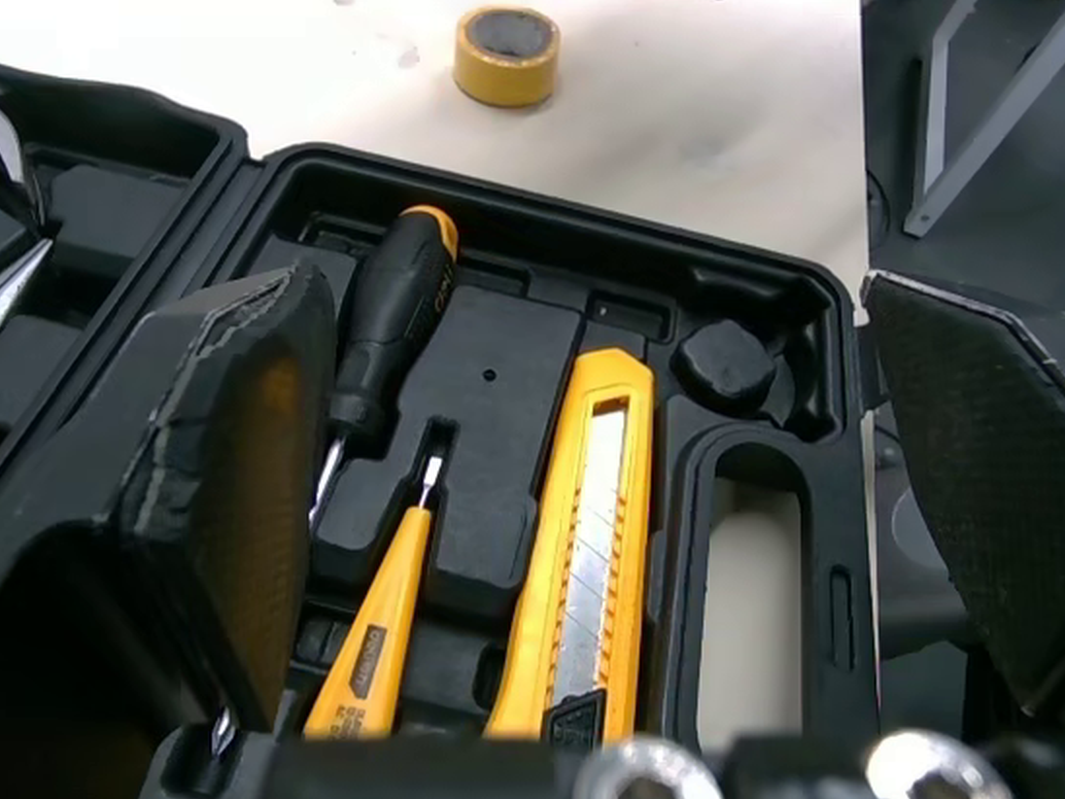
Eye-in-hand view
- is the tape roll at x=504, y=45 thinner than 3.2 in across
Reply YES or NO.
- YES
- At what distance from the camera does the tape roll at x=504, y=45 appear? (in inches) Tell me briefly.
- 13.3 in.
- What's the depth to the black tool case at x=162, y=207? (in inches) Tell me briefly.
- I'd estimate 8.8 in.
